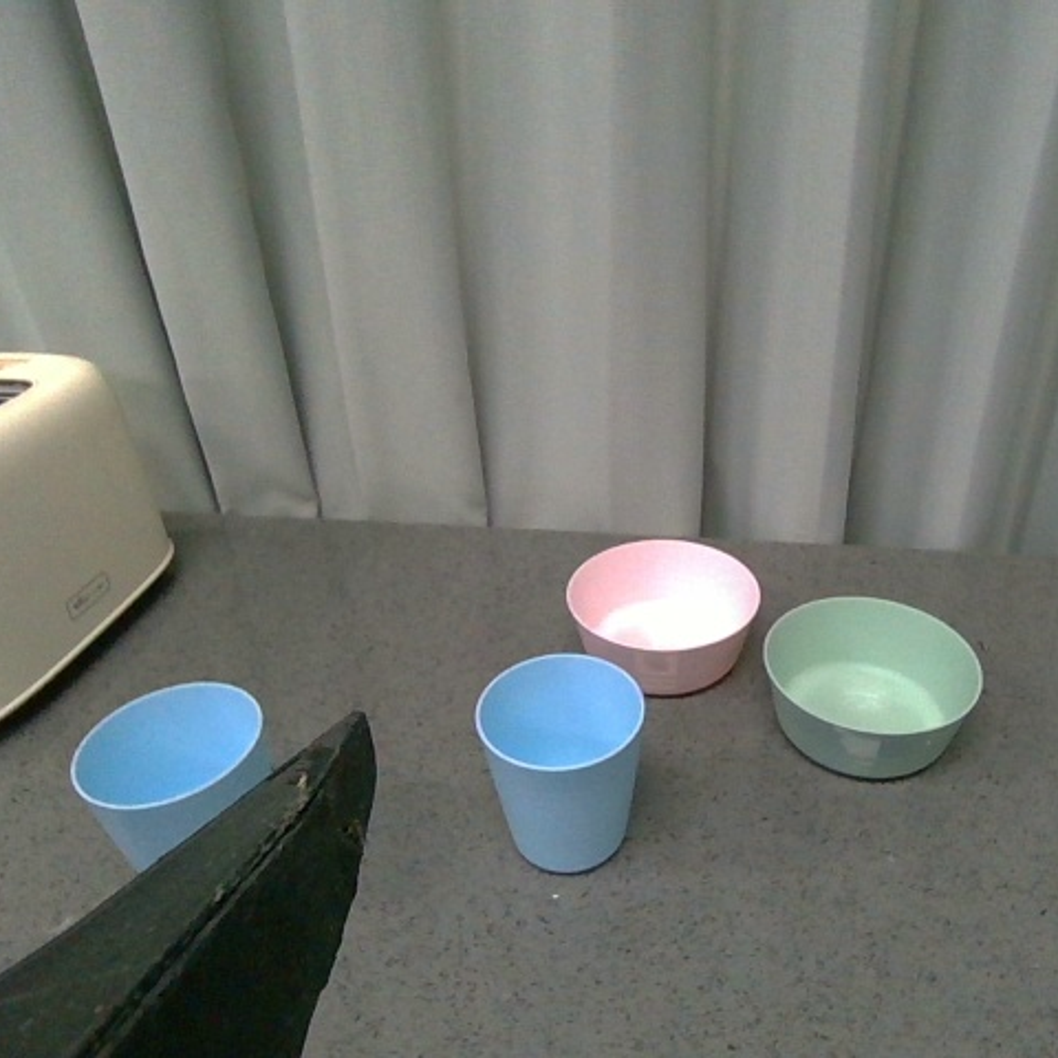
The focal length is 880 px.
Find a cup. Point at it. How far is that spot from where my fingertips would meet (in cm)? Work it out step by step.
Where the fingertips would meet: at (713, 736), depth: about 10.0 cm
Cup: at (563, 715), depth: about 44.8 cm
Forward = object depth - fingertip depth = 44.8 - 10.0 = 34.8 cm
Right of the fingertips: about -5.0 cm
Down from the fingertips: about 6.7 cm
Total distance = sqrt(forward^2 + right^2 + down^2) = sqrt(34.8^2 + (-5.0)^2 + 6.7^2) = 35.8 cm
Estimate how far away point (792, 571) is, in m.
0.659
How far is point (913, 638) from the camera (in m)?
0.529
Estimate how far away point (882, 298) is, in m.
0.630
